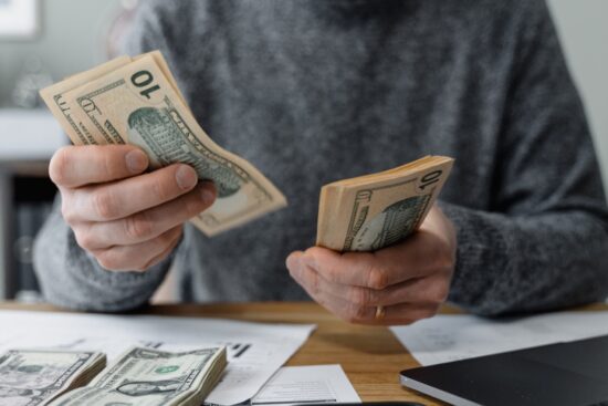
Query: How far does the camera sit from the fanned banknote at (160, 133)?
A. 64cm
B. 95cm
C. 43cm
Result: A.
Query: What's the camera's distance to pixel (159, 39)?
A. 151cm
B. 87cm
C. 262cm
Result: B.
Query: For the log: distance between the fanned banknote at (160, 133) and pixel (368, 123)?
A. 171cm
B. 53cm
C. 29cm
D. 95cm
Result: C.
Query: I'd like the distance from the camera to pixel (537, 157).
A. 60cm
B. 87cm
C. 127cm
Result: B.
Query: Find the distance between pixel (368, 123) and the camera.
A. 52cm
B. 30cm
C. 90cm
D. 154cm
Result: C.
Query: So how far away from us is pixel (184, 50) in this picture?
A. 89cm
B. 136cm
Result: A.
